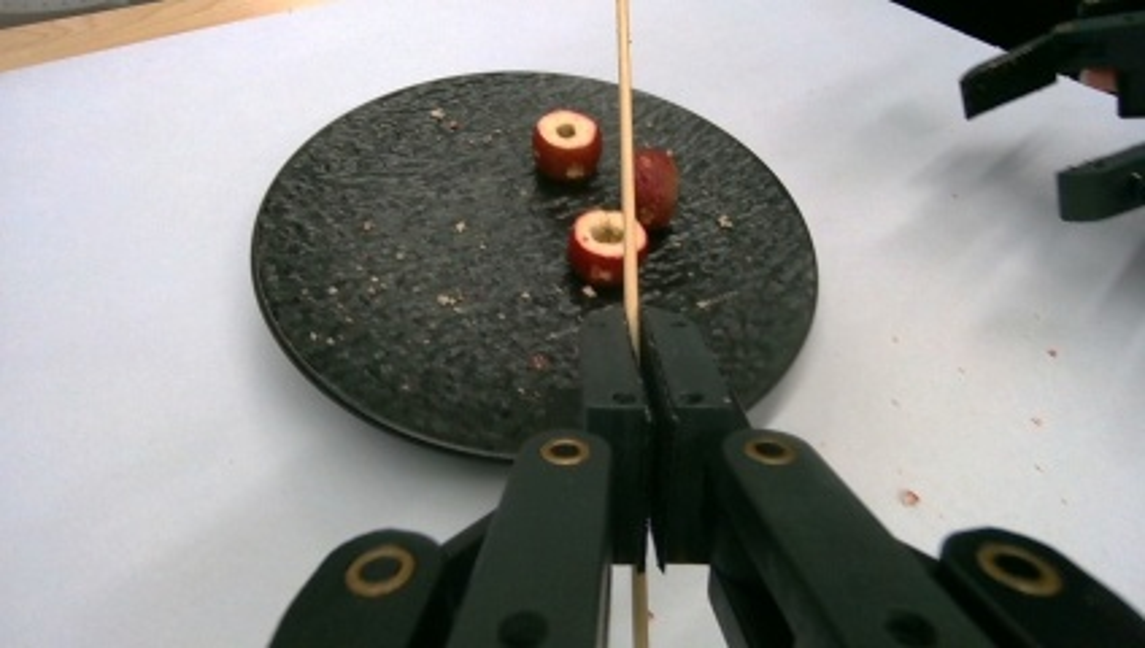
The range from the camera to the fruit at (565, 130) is twenty-five centimetres.
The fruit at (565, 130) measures three centimetres across.
